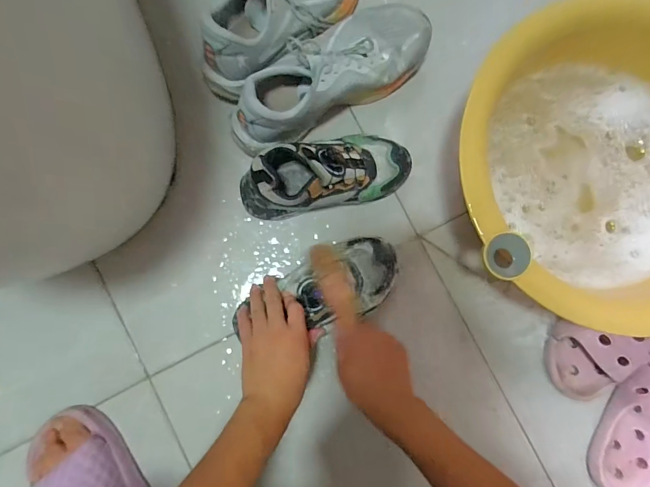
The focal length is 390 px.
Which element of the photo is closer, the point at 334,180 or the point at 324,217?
the point at 334,180

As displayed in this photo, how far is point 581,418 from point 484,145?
0.385 m

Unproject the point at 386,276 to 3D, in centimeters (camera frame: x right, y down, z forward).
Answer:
(7.5, 4.1, 48.0)

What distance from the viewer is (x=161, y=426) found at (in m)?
0.492

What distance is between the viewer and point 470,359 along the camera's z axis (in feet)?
1.687

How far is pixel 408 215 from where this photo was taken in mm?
535

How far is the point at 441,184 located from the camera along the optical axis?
0.536m

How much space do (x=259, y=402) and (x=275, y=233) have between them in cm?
23.3

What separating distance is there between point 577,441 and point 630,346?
0.142 metres

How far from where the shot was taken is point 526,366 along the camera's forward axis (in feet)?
1.728

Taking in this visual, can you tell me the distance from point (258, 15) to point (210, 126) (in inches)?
6.02

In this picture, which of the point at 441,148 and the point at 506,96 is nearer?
the point at 506,96

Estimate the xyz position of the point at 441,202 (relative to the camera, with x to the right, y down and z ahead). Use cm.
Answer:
(15.9, -5.5, 53.4)

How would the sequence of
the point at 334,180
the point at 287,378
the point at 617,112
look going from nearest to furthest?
the point at 287,378, the point at 334,180, the point at 617,112

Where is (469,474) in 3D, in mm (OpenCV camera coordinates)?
(122, 195, 331)

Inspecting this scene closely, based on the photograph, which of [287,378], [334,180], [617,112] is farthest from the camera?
[617,112]

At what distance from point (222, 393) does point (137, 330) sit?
138 millimetres

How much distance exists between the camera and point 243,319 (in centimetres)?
45.4

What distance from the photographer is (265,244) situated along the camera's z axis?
533 millimetres

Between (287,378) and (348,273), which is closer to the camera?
(287,378)

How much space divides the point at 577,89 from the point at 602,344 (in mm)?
319

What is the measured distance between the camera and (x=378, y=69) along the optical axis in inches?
19.05

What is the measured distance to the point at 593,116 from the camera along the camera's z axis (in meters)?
0.497
